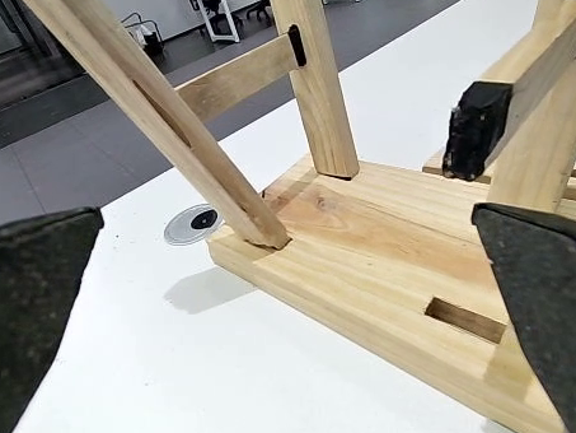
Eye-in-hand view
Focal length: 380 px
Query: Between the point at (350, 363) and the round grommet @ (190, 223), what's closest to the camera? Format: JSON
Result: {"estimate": "point at (350, 363)"}
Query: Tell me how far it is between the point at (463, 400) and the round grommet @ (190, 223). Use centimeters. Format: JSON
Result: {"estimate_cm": 29.6}
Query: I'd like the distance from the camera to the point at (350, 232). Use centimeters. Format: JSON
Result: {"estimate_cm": 27.2}
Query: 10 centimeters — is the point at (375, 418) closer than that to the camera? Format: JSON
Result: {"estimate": false}
